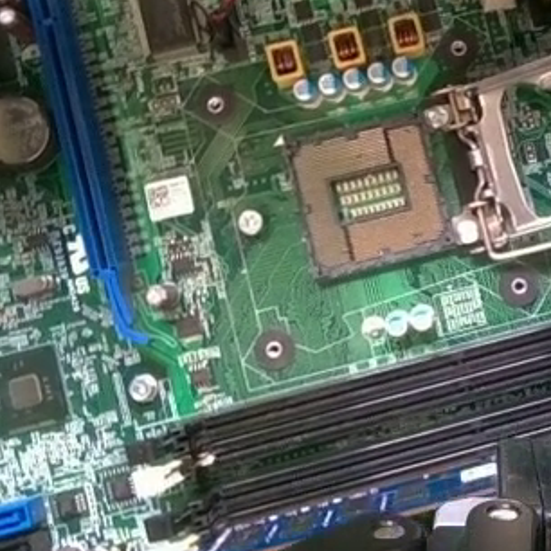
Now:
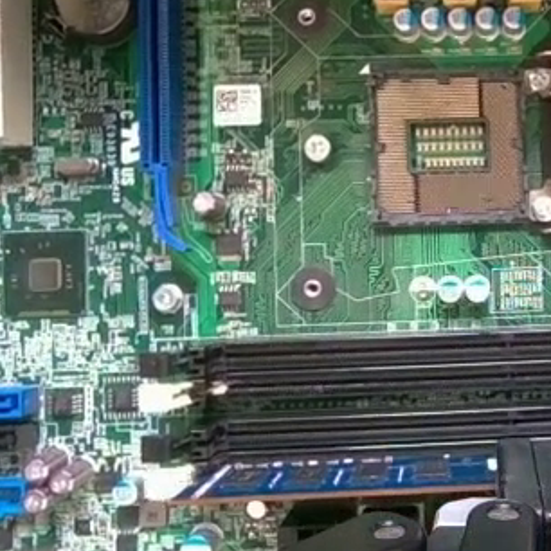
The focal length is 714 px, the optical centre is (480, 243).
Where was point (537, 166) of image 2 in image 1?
[453, 195]
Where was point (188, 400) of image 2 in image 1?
[180, 477]
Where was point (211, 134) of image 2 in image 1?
[151, 229]
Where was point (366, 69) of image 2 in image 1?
[280, 140]
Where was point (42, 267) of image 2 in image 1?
[21, 385]
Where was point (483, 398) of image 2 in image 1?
[450, 415]
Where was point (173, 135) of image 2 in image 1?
[116, 239]
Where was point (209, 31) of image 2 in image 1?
[129, 136]
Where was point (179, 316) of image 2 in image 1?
[157, 401]
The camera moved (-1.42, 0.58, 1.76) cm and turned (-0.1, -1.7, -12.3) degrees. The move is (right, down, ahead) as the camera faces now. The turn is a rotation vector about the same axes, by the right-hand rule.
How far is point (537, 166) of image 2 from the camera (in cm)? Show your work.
In image 1: (453, 195)
Lens distortion: small
With the camera's turn undone = (453, 195) rotated by (0.1, 1.7, 12.3) degrees = (485, 191)
Shift in x = 485 - 537 = -52 px
Pixels from centre = 485 - 480 = 5 px
Depth = (focal length · move right - pixels from centre · move ahead) / shift = (714 · (-1.42) - 5 · 1.76) / (-52) = (-1013.88 - 8.8) / (-52) = -1022.68 / (-52) = 19.7 cm
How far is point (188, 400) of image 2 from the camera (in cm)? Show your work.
In image 1: (180, 477)
Lens distortion: small
With the camera's turn undone = (180, 477) rotated by (0.1, 1.7, 12.3) degrees = (163, 407)
Shift in x = 163 - 188 = -25 px
Pixels from centre = 163 - 480 = -317 px
Depth = (focal length · move right - pixels from centre · move ahead) / shift = (714 · (-1.42) - (-317) · 1.76) / (-25) = (-1013.88 - (-557.92)) / (-25) = -455.96 / (-25) = 18.2 cm
